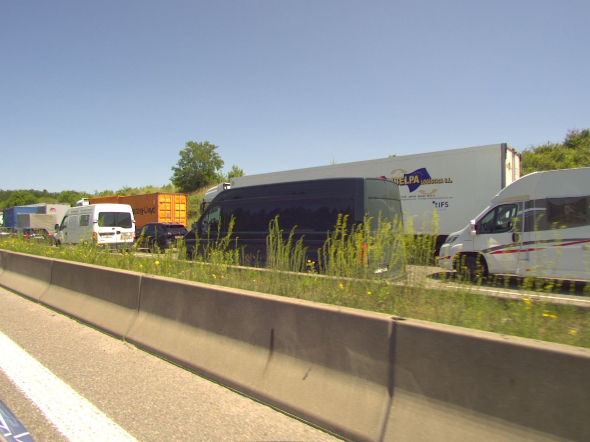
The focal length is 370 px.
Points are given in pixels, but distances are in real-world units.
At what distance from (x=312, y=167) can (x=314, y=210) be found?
9277mm

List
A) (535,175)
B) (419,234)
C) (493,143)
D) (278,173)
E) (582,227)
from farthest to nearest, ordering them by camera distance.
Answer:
(278,173), (493,143), (535,175), (582,227), (419,234)

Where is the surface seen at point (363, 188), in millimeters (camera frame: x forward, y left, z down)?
(7034, -1298, -598)

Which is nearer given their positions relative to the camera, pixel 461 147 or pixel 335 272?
pixel 335 272

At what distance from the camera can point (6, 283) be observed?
28.4 ft

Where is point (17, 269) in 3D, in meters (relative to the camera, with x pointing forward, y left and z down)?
(8.35, 6.43, 1.09)

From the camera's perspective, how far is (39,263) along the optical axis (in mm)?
7488

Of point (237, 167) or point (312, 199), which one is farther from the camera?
point (237, 167)

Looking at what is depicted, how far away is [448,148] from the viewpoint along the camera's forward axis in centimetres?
1297

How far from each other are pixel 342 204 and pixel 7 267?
8209 mm

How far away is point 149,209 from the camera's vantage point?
86.7 feet

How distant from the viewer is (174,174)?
54438mm

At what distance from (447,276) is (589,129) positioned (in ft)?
117

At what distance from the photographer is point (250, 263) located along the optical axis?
28.9ft

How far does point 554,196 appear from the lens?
27.4 feet

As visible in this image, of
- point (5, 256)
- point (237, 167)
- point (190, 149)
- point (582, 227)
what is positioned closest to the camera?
point (582, 227)

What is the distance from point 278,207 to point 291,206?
1.23 feet

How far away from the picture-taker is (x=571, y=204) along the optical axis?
8.24 metres

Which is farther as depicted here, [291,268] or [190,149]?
[190,149]

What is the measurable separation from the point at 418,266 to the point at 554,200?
22.4 feet

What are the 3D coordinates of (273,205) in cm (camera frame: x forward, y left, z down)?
(842, 48, -34)

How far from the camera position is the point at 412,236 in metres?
3.84

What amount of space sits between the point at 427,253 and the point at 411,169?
10.9m
